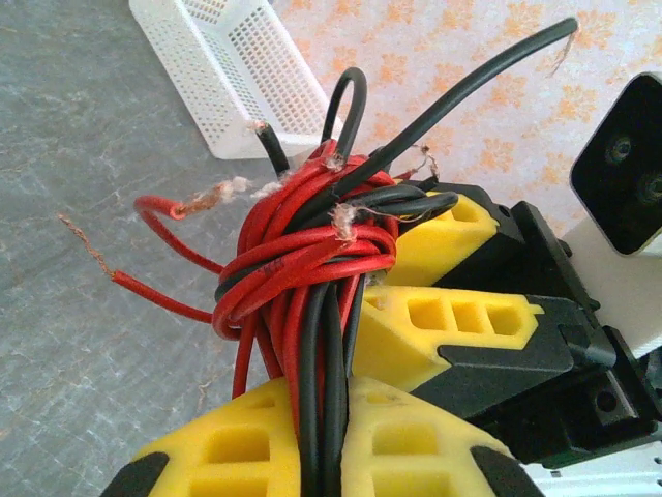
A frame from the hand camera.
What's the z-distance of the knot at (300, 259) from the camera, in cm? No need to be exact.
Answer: 8
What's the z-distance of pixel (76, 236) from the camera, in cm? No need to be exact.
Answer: 37
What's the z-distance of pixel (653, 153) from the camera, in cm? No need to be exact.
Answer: 11
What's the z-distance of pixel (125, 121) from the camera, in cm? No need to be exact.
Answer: 48
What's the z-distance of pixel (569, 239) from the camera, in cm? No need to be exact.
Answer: 16
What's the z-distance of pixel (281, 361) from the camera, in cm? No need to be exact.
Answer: 8
